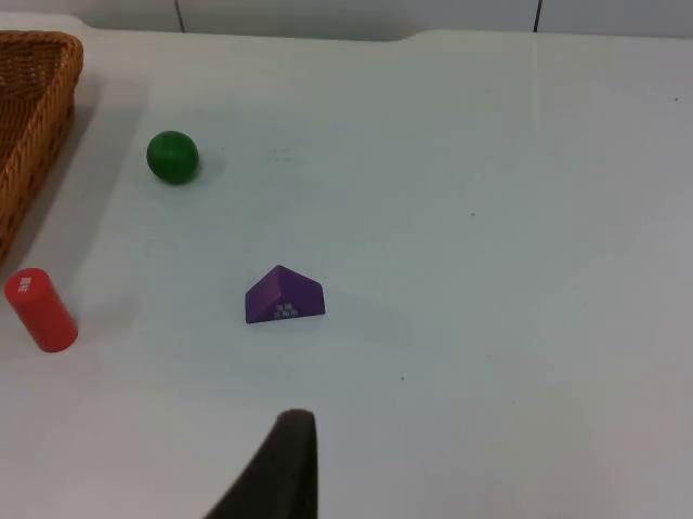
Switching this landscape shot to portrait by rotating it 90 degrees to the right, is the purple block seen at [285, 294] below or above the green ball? below
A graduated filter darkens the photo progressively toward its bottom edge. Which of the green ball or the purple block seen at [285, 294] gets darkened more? the purple block
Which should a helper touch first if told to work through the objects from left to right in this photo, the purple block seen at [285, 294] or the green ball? the green ball
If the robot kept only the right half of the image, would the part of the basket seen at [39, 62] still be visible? no
